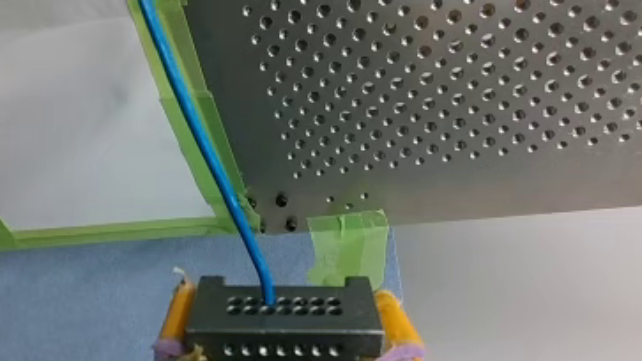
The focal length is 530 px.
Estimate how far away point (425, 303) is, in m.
0.699
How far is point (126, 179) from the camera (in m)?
0.492
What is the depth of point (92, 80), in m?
0.423
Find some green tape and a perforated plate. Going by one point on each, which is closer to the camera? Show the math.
Green tape: pixel (349, 236), depth: about 48.9 cm
Perforated plate: pixel (430, 110), depth: about 39.0 cm
Compare the depths: 39.0 < 48.9
Answer: perforated plate
